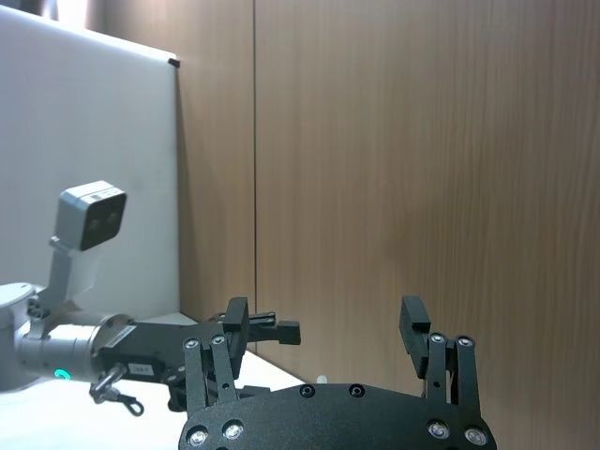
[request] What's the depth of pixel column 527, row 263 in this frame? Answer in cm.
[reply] approx. 37.4 centimetres
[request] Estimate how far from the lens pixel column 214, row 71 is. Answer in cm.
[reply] approx. 80.7 centimetres
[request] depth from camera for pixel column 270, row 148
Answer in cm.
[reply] approx. 67.8 centimetres
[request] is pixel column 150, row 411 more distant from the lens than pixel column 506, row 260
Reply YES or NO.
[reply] YES
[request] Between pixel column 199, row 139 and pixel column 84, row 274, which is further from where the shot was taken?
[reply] pixel column 199, row 139
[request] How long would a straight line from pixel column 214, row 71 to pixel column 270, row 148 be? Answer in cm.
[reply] approx. 27.2 centimetres
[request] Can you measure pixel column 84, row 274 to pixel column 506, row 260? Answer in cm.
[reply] approx. 40.2 centimetres
